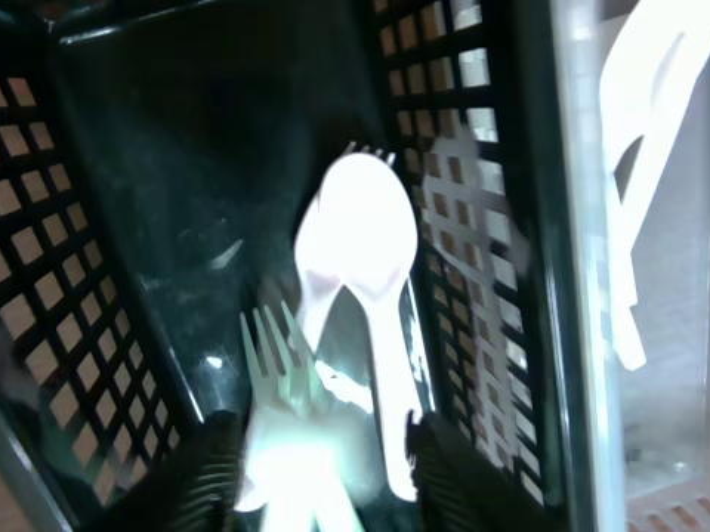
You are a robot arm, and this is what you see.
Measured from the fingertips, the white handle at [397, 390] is one hundred three millimetres away.
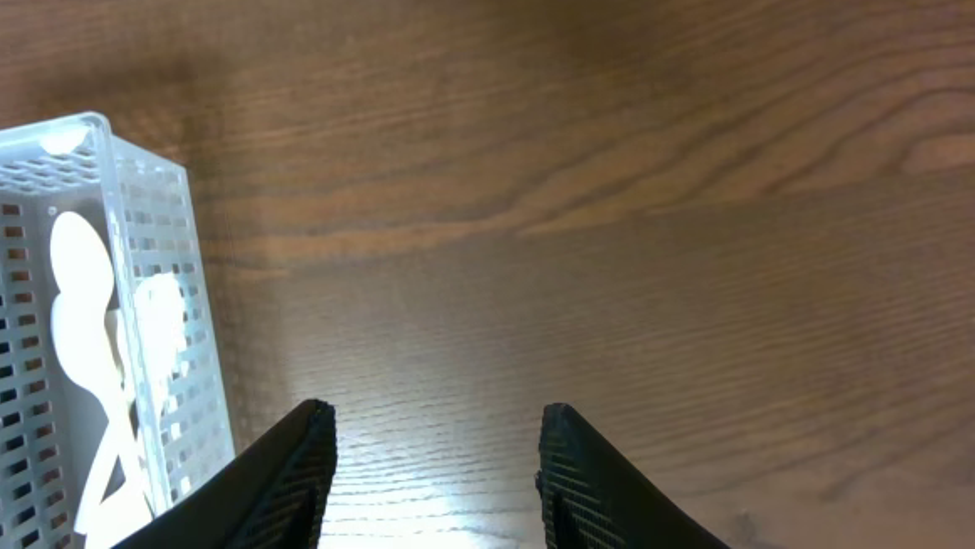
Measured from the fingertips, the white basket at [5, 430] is three hundred nineteen millimetres away.
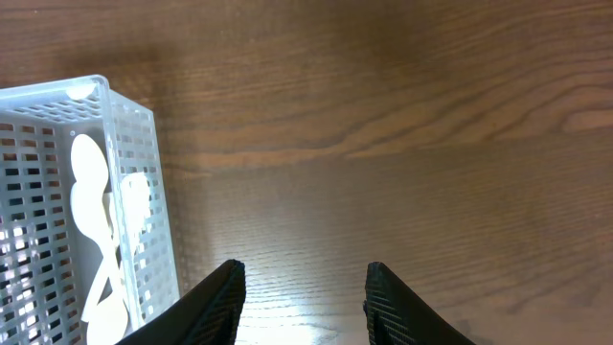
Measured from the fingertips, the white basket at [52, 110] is three hundred ten millimetres away.
